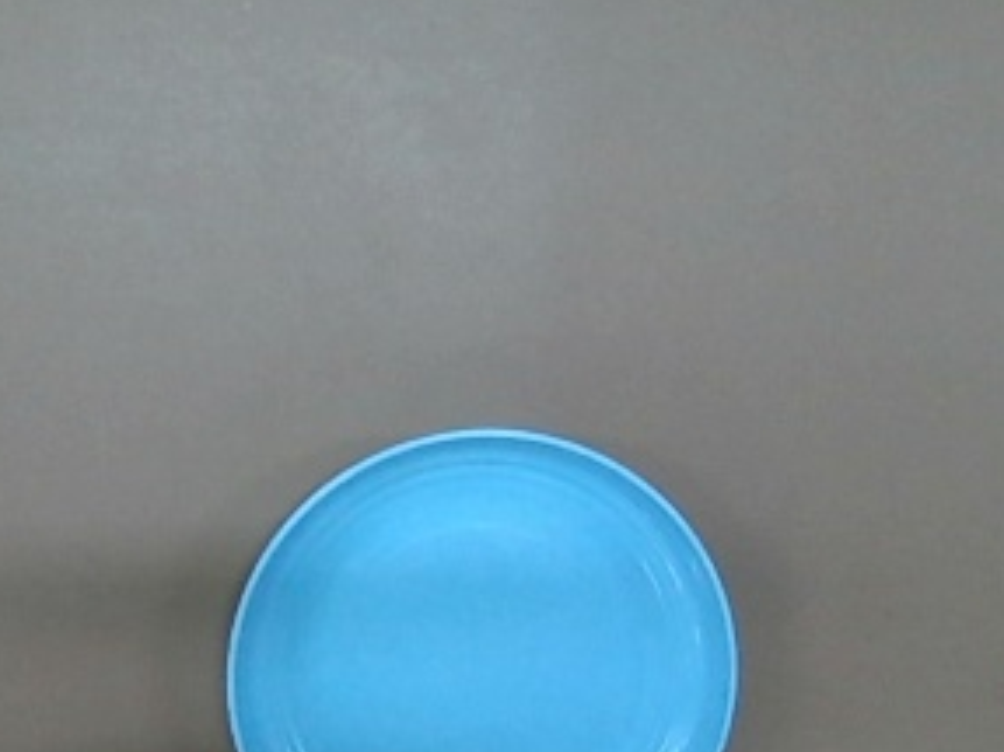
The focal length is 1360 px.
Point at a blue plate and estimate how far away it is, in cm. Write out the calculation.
Pixel: (488, 652)
Opposite edges: (229, 675), (736, 675)
Apparent span = 736 - 229 = 507 px
True span: about 19.6 cm
Distance from the camera = focal length * true span / apparent span = 1360 * 19.6 / 507 = 52.6 cm
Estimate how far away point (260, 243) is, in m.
0.52
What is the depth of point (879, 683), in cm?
55.3
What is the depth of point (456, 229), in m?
0.52
